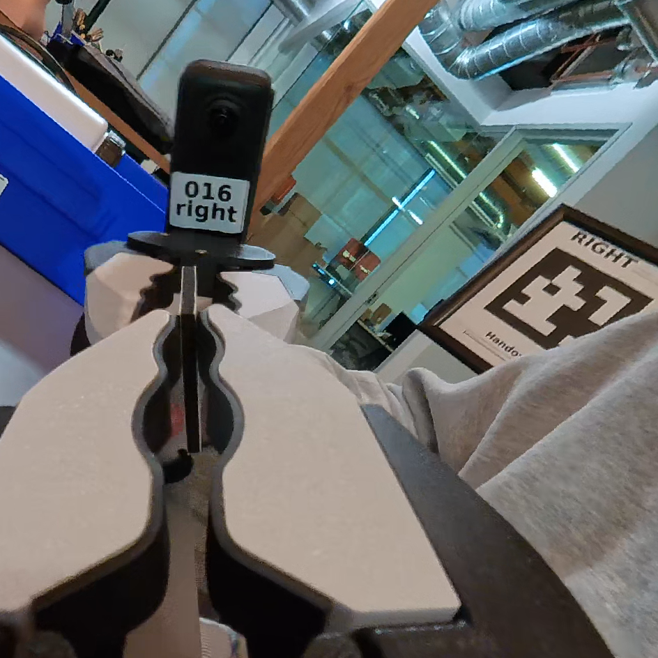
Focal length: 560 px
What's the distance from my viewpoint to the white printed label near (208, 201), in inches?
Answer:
Its depth is about 11.1 in.
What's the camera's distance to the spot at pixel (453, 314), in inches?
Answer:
Its depth is about 38.2 in.
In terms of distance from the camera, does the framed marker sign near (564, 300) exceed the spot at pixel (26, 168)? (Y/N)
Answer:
Y
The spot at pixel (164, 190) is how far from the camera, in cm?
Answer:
Around 58.4 cm.
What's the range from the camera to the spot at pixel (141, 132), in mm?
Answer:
Maybe 1670 mm.
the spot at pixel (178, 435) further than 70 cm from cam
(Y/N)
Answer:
N
